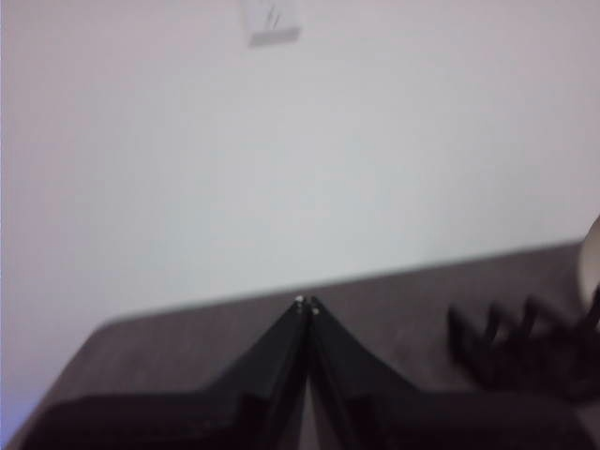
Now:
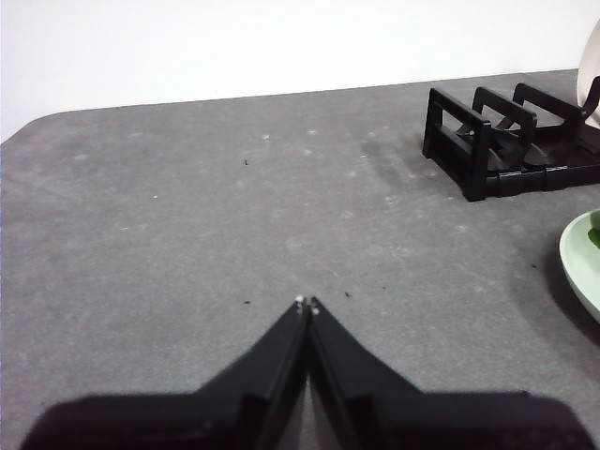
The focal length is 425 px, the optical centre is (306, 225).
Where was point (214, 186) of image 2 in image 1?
hidden
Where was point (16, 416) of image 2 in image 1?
out of view
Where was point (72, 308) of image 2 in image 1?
out of view
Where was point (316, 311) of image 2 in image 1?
on the gripper
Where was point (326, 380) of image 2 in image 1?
on the gripper
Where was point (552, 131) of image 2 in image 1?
[566, 333]
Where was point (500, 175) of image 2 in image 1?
hidden
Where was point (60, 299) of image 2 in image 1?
out of view
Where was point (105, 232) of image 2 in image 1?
out of view
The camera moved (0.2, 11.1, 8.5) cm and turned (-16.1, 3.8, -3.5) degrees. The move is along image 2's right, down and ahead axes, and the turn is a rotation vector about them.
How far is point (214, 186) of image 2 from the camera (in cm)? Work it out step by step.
Same point in image 1: hidden, so can't triangulate
Estimated depth ≈ 46.4 cm
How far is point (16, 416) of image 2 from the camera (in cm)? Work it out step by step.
Same point in image 1: out of view, so can't triangulate
Estimated depth ≈ 24.1 cm
